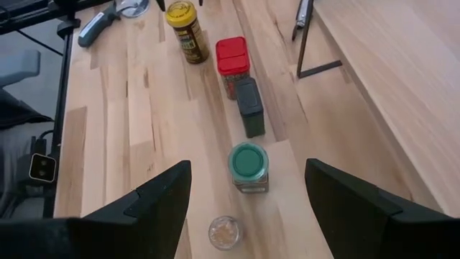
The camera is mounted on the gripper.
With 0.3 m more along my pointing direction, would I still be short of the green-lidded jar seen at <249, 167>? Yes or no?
No
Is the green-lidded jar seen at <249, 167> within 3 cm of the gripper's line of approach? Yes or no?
No
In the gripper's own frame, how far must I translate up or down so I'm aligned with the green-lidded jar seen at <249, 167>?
Down by 0.073 m
